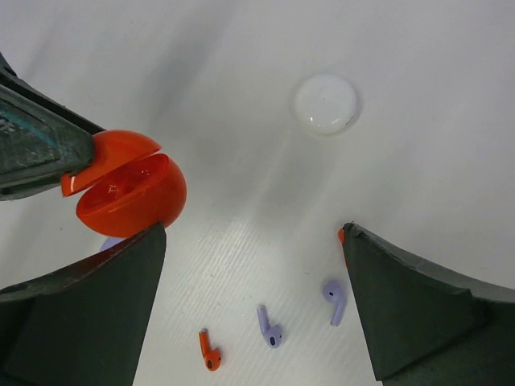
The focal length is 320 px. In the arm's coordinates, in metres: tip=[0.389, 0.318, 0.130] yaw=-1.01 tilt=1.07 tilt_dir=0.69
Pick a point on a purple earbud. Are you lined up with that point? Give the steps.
Purple earbud: at (333, 291)
Where the gripper would land if lowered straight down: (287, 236)
Gap right in the picture ≈ 0.036 m
Gap up in the picture ≈ -0.041 m
Picture right, in the arm's axes = (cos(yaw), sin(yaw)) = (cos(-1.01), sin(-1.01)) = (0.532, -0.847)
Picture up, in the arm's axes = (-sin(yaw), cos(yaw)) = (0.847, 0.532)
Move = gap right × picture right + gap up × picture up = 0.036 × (0.532, -0.847) + (-0.041) × (0.847, 0.532) = (-0.016, -0.052) m
New position = tip + move = (0.389, 0.318) + (-0.016, -0.052) = (0.373, 0.266) m
Distance to move = √((-0.016)² + (-0.052)²) = 0.054 m
Lined up (within 0.02 m)? 0.054 ≥ 0.02, so no
